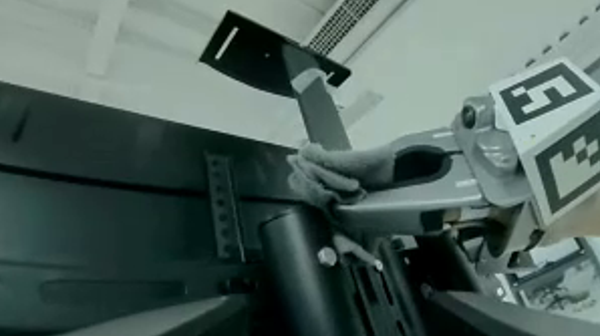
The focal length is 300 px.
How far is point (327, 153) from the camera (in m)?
0.201
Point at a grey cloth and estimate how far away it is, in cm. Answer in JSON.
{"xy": [327, 176], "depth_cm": 20.1}
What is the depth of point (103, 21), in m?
1.122
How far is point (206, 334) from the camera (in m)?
0.085
